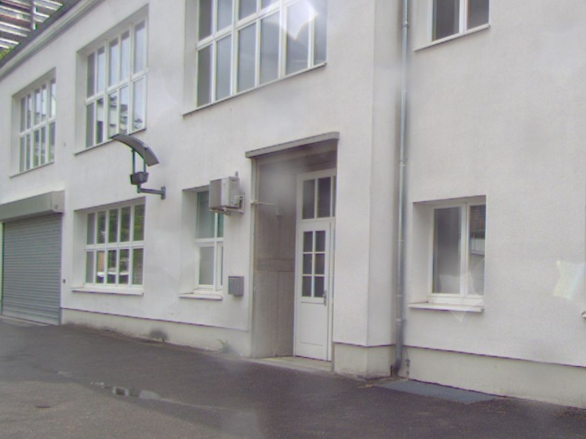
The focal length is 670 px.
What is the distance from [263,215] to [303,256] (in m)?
1.05

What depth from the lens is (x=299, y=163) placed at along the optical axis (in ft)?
38.7

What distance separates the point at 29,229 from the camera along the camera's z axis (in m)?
22.8

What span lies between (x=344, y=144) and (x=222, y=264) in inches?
151

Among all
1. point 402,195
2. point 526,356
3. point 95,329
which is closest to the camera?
point 526,356

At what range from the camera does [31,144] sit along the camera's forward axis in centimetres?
2405

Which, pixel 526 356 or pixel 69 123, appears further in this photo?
pixel 69 123

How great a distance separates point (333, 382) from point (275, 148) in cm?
394

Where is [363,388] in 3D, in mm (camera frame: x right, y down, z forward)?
(1021, 2333, 9438)

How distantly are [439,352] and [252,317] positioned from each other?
4.05 meters

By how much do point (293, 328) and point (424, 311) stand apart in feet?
11.5

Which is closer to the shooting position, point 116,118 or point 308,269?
point 308,269

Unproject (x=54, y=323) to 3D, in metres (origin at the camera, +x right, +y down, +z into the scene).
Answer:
(-6.24, 2.69, 18.56)

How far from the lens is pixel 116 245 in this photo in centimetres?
1767

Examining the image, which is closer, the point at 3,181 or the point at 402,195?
the point at 402,195

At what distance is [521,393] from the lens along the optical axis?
790 cm

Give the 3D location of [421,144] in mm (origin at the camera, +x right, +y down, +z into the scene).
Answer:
(1844, -1033, 9550)

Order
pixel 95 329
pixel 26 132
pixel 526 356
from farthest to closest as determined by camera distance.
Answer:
pixel 26 132
pixel 95 329
pixel 526 356

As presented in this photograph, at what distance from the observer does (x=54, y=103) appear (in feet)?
68.9

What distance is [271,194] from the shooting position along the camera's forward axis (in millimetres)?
12307

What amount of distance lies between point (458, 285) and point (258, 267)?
4.04 m

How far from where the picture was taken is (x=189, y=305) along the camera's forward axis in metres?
13.7

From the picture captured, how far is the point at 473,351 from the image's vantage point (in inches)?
337
